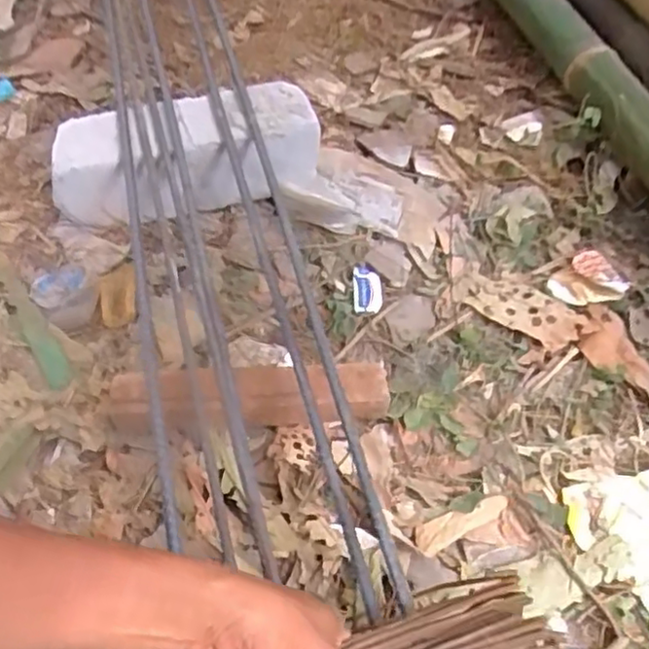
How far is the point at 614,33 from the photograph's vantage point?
1.075 metres

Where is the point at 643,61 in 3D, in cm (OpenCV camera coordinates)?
(41.6, -33.7, 100.3)

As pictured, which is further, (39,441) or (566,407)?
(566,407)

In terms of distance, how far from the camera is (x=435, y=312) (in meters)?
0.805

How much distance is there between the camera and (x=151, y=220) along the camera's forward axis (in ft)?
2.718

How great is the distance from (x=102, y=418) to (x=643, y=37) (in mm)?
863

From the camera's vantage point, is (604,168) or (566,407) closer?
(566,407)

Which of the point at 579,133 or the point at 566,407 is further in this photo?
the point at 579,133

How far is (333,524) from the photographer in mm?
617

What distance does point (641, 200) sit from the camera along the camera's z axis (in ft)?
2.971

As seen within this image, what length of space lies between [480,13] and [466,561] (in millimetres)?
899

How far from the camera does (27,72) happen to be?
1063 mm

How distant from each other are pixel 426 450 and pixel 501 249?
303 millimetres

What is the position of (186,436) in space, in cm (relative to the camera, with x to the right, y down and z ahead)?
(-14.2, 11.6, 65.4)

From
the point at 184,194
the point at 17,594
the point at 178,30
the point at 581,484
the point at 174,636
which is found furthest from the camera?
the point at 178,30

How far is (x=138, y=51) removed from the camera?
0.999 m

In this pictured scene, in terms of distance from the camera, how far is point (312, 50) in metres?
1.175

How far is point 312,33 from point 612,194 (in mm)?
555

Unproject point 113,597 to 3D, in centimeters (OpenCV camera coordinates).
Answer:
(-11.2, 14.5, 32.4)

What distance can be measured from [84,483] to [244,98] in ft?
1.636

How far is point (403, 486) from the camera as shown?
2.115ft

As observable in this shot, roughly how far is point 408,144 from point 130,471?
0.619m

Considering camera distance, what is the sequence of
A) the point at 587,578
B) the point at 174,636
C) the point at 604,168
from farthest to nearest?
the point at 604,168 > the point at 587,578 > the point at 174,636
